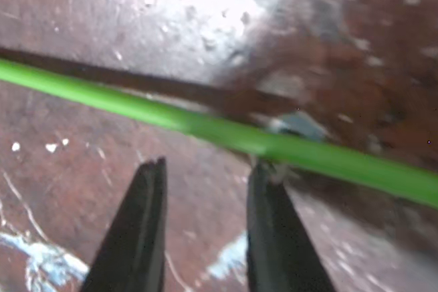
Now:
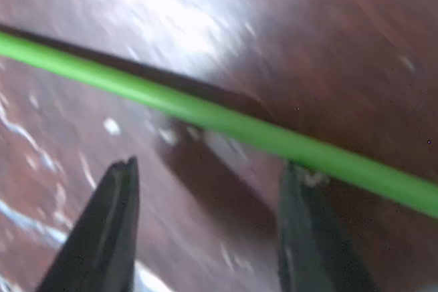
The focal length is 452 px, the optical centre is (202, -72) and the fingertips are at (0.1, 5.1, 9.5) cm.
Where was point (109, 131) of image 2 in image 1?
[15, 150]
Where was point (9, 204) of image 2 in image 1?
out of view
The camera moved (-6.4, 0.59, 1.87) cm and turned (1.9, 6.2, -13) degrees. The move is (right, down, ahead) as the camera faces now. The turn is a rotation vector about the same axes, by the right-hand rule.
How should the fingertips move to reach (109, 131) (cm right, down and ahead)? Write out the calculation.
In image 1: (15, 150)
Lens distortion: small
Corrected for the turn = (15, 150) rotated by (-1.9, -6.2, 13) degrees = (-100, 125)
Shift in x = -100 − 109 = -209 px
Pixels from centre = -100 − 202 = -302 px
Depth = (focal length × move right − pixels from centre × move ahead) / shift = (452 × (-6.4) − (-302) × 1.87) / (-209) = (-2892.8 − (-564.74)) / (-209) = -2328.06 / (-209) = 11.1 cm
Right of the camera ≈ -2.3 cm
Down from the camera ≈ 4.7 cm
Offset = (right, down, depth) − fingertips = (-2.3, 4.7, 11.1) − (0.1, 5.1, 9.5) = (-2.4, -0.4, 1.6) cm
Between the fingers? no
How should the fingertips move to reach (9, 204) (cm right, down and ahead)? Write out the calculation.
In image 1: out of view, so can't triangulate
Estimated depth ≈ 12.8 cm
Right of the camera ≈ -5.5 cm
Down from the camera ≈ 7.3 cm
Offset = (right, down, depth) − fingertips = (-5.5, 7.3, 12.8) − (0.1, 5.1, 9.5) = (-5.6, 2.2, 3.3) cm
Between the fingers? no
